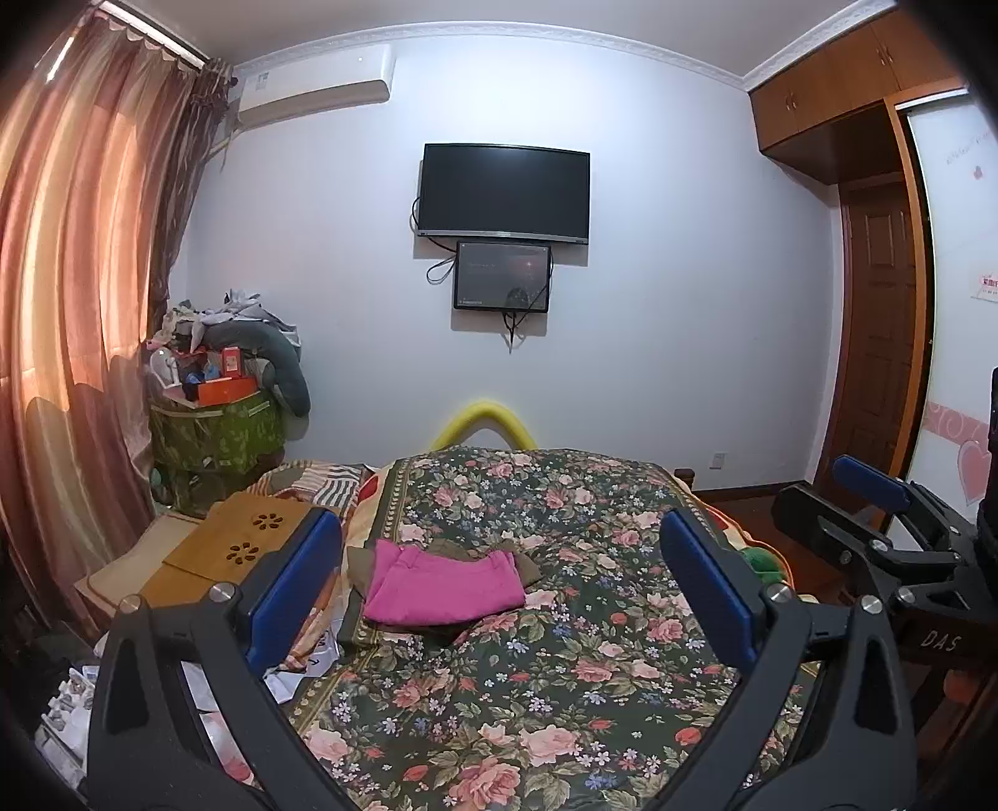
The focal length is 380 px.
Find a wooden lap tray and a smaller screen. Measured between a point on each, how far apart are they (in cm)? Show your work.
Wooden lap tray: pixel (247, 539), depth ~ 67.9 cm
Smaller screen: pixel (502, 276), depth ~ 154.4 cm
Difference across the image ~ 101.1 cm
Depth difference = 154.4 - 67.9 = 86.5 cm
Distance = sqrt(difference across the image**2 + depth difference**2) = sqrt(101.1**2 + 86.5**2) = 133.1 cm
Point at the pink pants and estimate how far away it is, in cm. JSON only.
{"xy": [445, 583], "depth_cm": 58.0}
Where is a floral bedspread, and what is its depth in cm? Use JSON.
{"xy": [536, 698], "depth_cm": 32.4}
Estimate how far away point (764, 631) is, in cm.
6.1
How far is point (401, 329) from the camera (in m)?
1.660
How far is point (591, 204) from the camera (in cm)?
155.6
